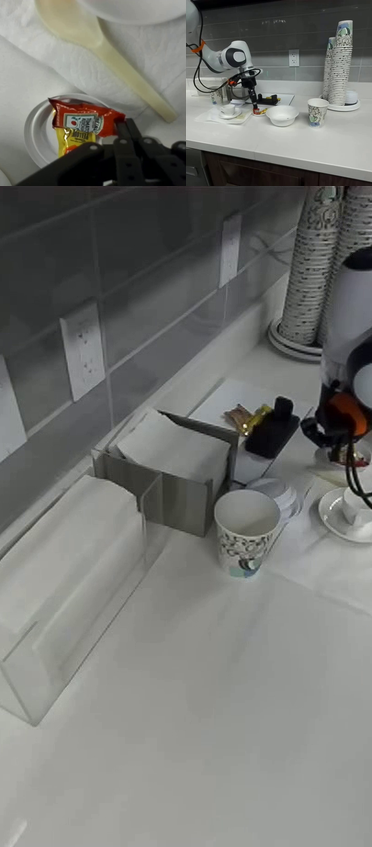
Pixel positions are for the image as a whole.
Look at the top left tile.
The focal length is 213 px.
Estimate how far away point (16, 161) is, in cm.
23.0
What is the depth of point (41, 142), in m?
0.21
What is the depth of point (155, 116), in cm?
18.3
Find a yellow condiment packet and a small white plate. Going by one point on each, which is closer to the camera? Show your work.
Yellow condiment packet: pixel (73, 139), depth ≈ 16.8 cm
Small white plate: pixel (31, 130), depth ≈ 20.0 cm
Compare the depths: 16.8 < 20.0
Closer: yellow condiment packet
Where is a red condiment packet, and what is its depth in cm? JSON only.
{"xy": [84, 118], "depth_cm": 16.2}
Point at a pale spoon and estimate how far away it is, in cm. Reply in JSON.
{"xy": [113, 55], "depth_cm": 15.8}
